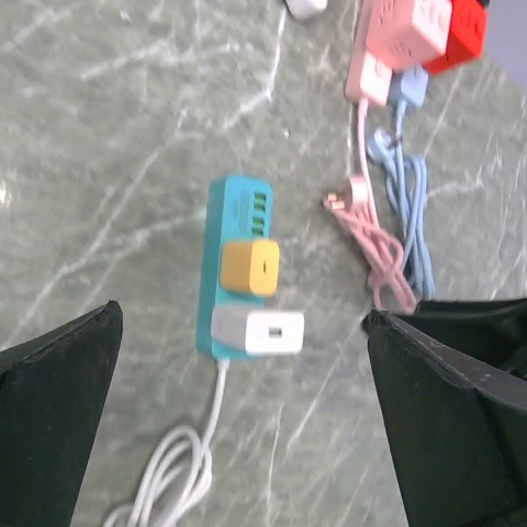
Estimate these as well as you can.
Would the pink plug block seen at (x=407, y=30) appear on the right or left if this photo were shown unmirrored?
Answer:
right
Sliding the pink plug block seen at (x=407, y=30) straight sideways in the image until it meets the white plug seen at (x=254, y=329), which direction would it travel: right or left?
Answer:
left
